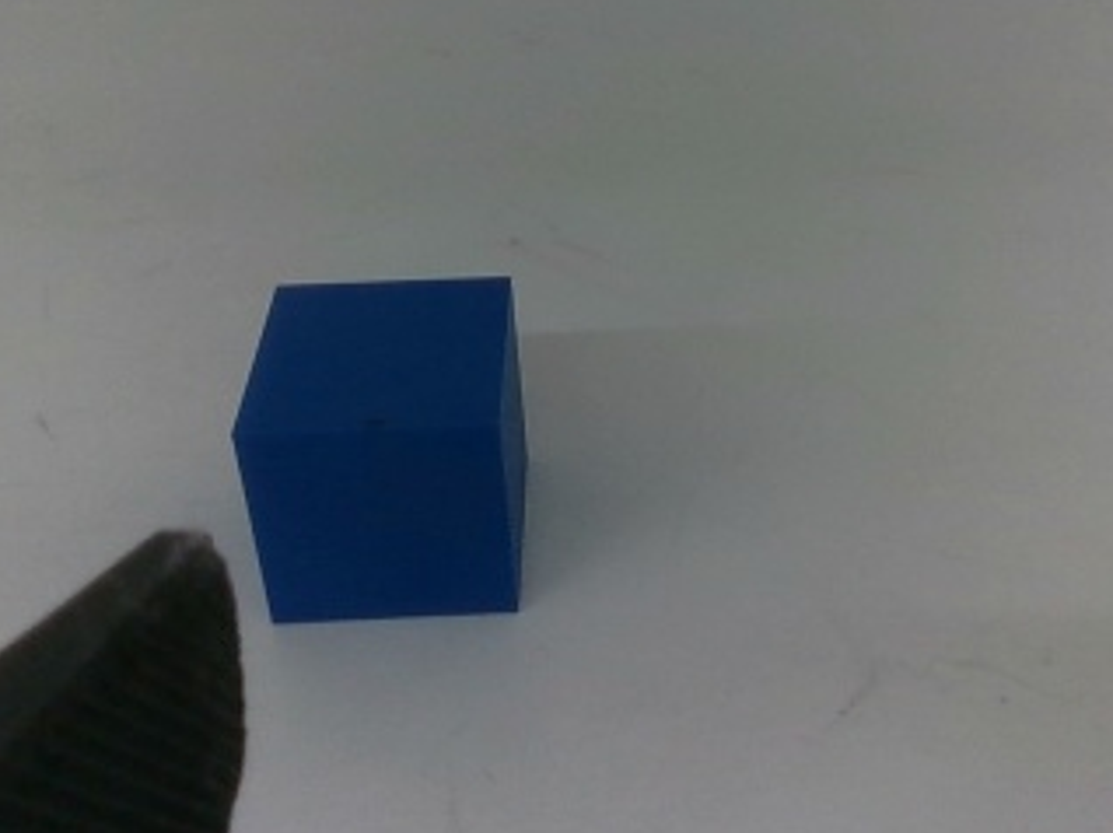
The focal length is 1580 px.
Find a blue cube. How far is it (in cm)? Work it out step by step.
Location: (383, 446)
Edge pixels: (372, 281), (385, 617)
Size in the image = sqrt((385 - 372)^2 + (617 - 281)^2) = 336 px
Real size: about 6.9 cm
Distance from the camera = focal length * real size / size in the image = 1580 * 6.9 / 336 = 32.4 cm
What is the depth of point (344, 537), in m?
0.309
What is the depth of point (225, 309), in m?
0.420
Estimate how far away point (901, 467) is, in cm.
35.7
